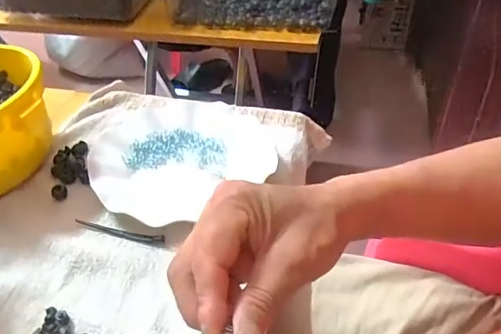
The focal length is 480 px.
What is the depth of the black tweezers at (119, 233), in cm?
43.9
